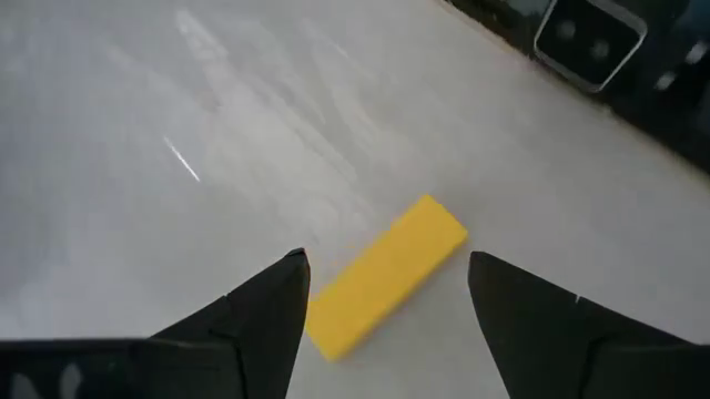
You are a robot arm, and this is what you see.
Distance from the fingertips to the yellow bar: 3.3in.
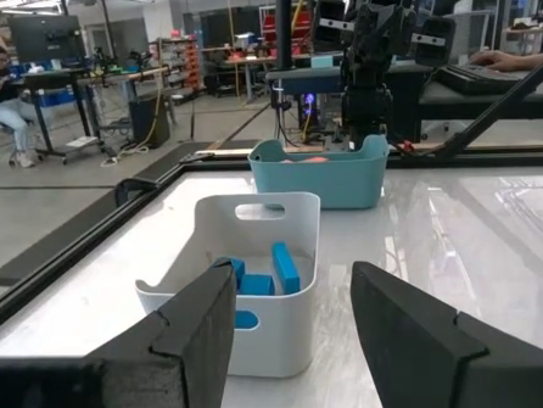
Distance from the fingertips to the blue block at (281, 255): 12.4in.
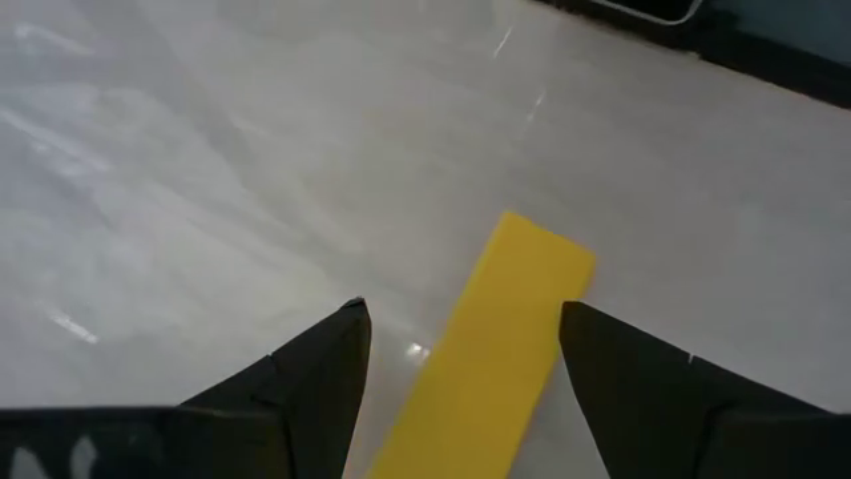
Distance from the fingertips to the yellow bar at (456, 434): 1.3in.
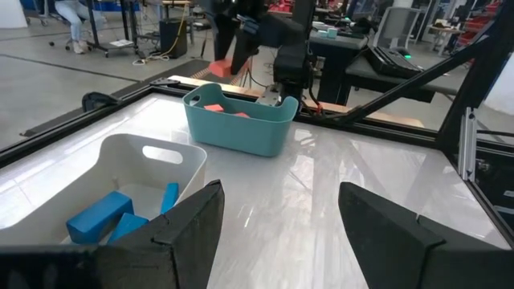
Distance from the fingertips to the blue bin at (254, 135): 13.9in.
